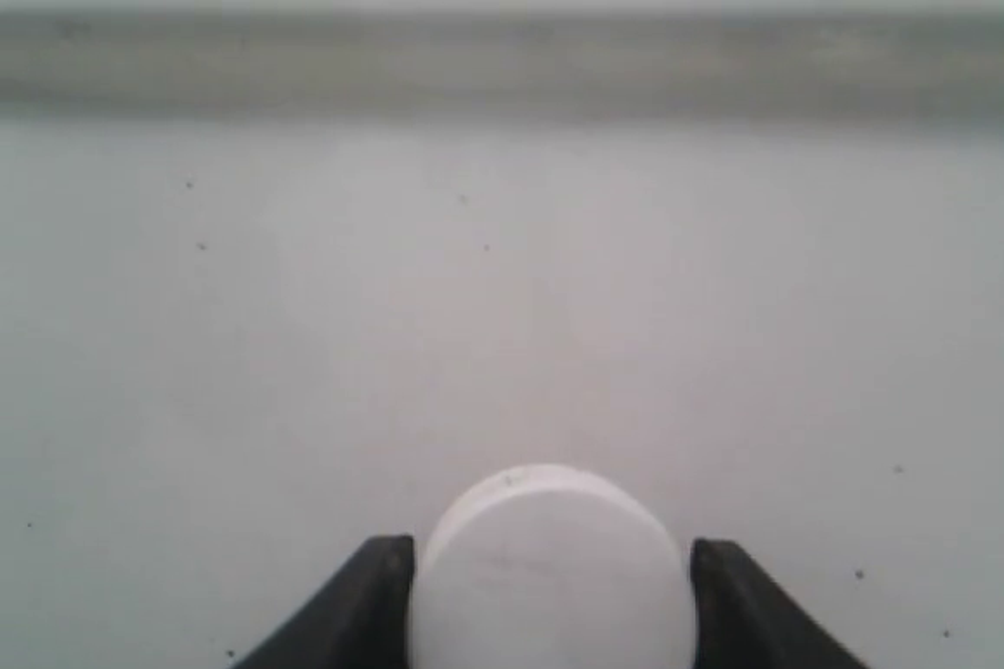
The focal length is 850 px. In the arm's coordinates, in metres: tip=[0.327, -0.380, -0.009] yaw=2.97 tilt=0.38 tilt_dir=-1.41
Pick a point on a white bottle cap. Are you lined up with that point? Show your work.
White bottle cap: at (552, 642)
Spot straight below the gripper: (577, 572)
Error right in the image ≈ 0.002 m
Error up in the image ≈ 0.002 m
Image right, in the arm's axes = (cos(yaw), sin(yaw)) = (cos(2.97), sin(2.97)) = (-0.985, 0.171)
Image up, in the arm's axes = (-sin(yaw), cos(yaw)) = (-0.171, -0.985)
Move = error right * image right + error up * image up = 0.002 * (-0.985, 0.171) + 0.002 * (-0.171, -0.985) = (-0.002, -0.002) m
Goal = tip + move = (0.327, -0.380) + (-0.002, -0.002) = (0.325, -0.382) m
Distance to move = sqrt((-0.002)^2 + (-0.002)^2) = 0.003 m
Lined up (within 0.02 m)? 0.003 < 0.02, so yes
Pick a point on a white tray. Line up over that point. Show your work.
White tray: at (555, 260)
Spot straight below the gripper: (577, 572)
Error right in the image ≈ -0.004 m
Error up in the image ≈ 0.052 m
Image right, in the arm's axes = (cos(yaw), sin(yaw)) = (cos(2.97), sin(2.97)) = (-0.985, 0.171)
Image up, in the arm's axes = (-sin(yaw), cos(yaw)) = (-0.171, -0.985)
Move = error right * image right + error up * image up = -0.004 * (-0.985, 0.171) + 0.052 * (-0.171, -0.985) = (-0.005, -0.052) m
Goal = tip + move = (0.327, -0.380) + (-0.005, -0.052) = (0.322, -0.432) m
Distance to move = sqrt((-0.005)^2 + (-0.052)^2) = 0.052 m
Lined up before moving (within 0.02 m)? 0.052 >= 0.02, so no
